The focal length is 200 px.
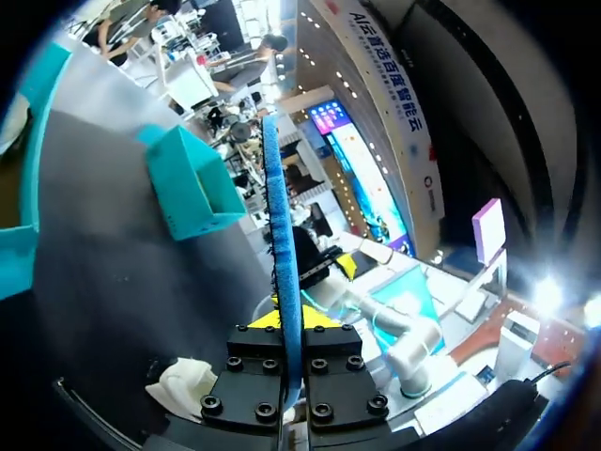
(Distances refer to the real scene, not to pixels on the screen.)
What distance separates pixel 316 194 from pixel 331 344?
7.274m

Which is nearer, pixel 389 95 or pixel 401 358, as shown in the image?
pixel 401 358

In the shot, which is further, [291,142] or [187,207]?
[291,142]

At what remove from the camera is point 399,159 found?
5358mm

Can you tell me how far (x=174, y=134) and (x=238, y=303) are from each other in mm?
580

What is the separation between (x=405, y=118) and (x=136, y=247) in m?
7.018

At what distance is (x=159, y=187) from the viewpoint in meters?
0.441

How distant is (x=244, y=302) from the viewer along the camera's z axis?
0.685 metres

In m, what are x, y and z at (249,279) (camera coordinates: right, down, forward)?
(-0.220, 0.219, 0.847)

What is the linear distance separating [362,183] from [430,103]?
151.83 inches

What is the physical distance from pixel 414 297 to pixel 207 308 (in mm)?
1713

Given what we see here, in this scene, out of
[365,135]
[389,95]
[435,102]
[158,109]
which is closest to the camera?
[158,109]

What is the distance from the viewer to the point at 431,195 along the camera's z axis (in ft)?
17.959

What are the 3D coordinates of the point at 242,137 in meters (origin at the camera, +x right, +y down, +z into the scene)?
(-0.800, -1.316, 2.537)

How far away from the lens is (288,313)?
0.069 meters

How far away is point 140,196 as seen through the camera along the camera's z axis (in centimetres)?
37.2

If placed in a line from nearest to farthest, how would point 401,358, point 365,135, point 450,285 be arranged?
1. point 401,358
2. point 450,285
3. point 365,135

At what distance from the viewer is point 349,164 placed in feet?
22.514

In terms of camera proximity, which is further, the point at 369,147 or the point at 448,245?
the point at 369,147

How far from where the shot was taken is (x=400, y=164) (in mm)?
5395

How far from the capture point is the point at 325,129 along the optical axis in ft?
22.304

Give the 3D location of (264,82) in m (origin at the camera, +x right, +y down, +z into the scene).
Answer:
(-1.284, -5.484, 5.807)

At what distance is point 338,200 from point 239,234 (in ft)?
21.109
